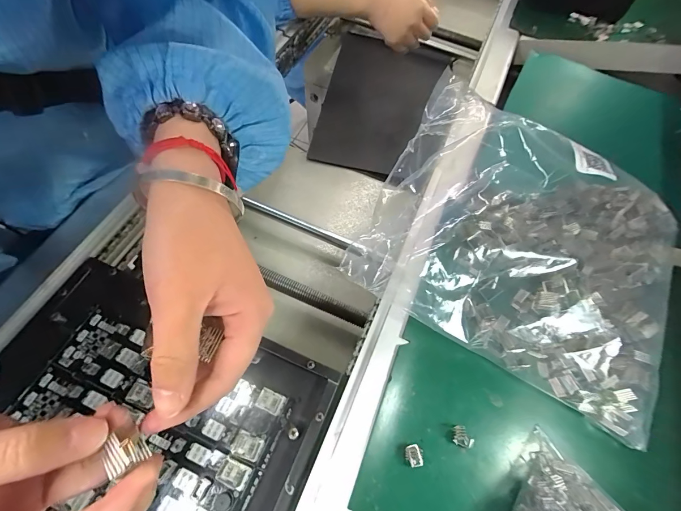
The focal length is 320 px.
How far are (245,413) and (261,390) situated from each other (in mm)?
22

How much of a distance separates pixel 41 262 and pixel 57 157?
0.340ft

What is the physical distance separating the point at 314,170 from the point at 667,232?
43.4cm

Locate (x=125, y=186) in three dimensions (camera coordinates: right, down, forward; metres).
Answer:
(-0.226, -0.073, 0.349)

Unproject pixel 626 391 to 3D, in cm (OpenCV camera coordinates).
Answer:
(23.1, 11.0, 25.0)

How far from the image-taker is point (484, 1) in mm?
870

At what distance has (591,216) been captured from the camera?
33.0 centimetres

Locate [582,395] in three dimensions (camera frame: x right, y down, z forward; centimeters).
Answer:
(20.1, 11.6, 26.0)

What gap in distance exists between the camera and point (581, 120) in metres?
0.636

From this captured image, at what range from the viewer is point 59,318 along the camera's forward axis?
0.292 m

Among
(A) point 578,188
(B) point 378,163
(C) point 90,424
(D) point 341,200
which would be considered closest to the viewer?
(C) point 90,424

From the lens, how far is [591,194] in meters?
0.339

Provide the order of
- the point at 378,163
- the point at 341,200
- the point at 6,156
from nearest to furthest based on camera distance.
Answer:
the point at 6,156 < the point at 341,200 < the point at 378,163

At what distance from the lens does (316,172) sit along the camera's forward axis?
52.3 centimetres

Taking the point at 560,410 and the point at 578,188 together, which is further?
the point at 578,188

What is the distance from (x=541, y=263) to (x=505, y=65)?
16.63 inches

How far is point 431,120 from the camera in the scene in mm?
326

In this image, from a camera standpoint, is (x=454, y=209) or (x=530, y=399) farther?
(x=454, y=209)

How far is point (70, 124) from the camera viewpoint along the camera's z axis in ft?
0.938

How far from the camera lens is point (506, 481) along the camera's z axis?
9.76 inches

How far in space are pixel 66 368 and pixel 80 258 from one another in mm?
105

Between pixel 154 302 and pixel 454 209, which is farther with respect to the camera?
pixel 454 209

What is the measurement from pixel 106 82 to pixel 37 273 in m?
0.235
